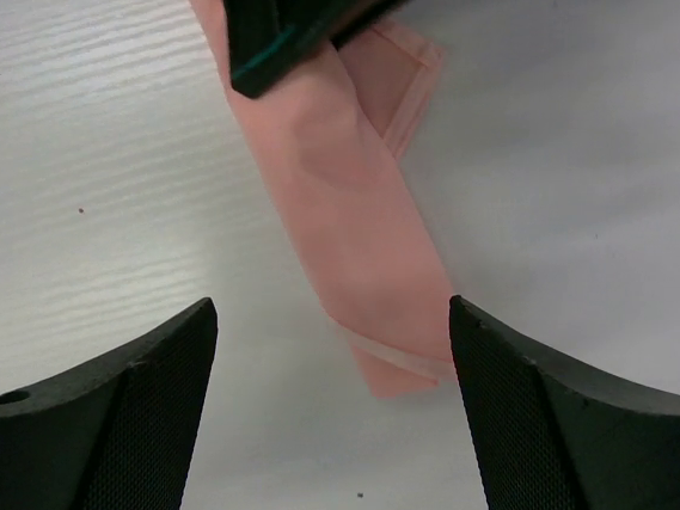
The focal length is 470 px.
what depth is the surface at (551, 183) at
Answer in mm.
Approximately 217 millimetres.
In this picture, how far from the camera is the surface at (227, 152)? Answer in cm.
Estimated at 19.6 centimetres.
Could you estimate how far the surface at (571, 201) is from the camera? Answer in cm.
It's about 22.0 centimetres away.
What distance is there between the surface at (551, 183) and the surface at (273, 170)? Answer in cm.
Somewhere around 13.1 centimetres.
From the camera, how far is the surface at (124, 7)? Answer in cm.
Approximately 18.2 centimetres.
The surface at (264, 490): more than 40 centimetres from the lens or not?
no
